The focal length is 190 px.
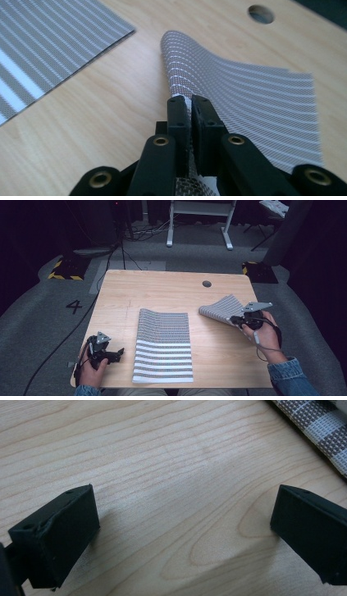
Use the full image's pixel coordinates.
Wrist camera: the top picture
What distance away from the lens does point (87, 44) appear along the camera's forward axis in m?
0.26

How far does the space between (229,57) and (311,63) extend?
0.14 m

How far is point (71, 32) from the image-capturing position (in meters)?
0.26

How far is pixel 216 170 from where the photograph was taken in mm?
81

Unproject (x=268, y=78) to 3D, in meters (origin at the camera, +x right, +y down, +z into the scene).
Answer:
(0.137, -0.028, 0.266)

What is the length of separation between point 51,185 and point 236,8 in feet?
1.21

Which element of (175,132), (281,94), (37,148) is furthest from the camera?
(281,94)

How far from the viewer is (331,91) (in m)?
0.27

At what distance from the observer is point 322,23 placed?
1.114 feet

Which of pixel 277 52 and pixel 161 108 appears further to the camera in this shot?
pixel 277 52

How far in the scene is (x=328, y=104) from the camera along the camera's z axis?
0.26 m

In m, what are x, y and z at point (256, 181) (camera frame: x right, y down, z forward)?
(0.023, 0.023, 0.052)

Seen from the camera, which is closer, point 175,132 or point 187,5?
point 175,132

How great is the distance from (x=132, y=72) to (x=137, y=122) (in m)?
0.07

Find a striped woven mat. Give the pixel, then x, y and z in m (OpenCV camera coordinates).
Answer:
(255,107), at (0.109, 0.012, 0.245)

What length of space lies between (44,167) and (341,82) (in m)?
0.41

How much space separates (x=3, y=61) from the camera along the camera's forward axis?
23.2 cm

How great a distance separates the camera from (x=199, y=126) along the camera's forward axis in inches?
3.27
